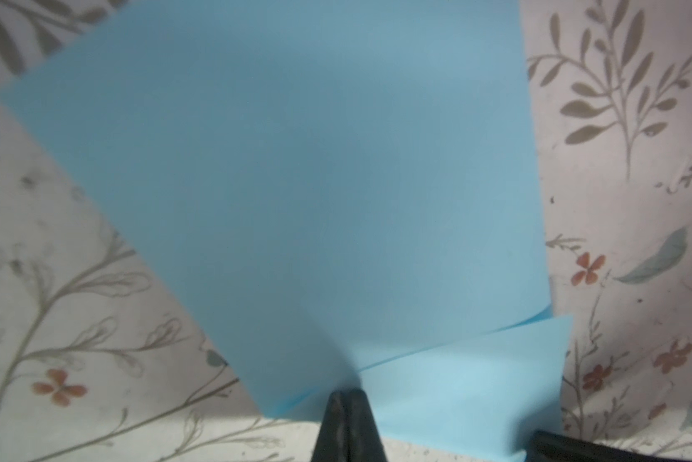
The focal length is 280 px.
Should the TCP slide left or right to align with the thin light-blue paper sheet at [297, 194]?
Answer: left
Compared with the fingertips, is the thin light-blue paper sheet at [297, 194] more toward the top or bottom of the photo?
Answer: top
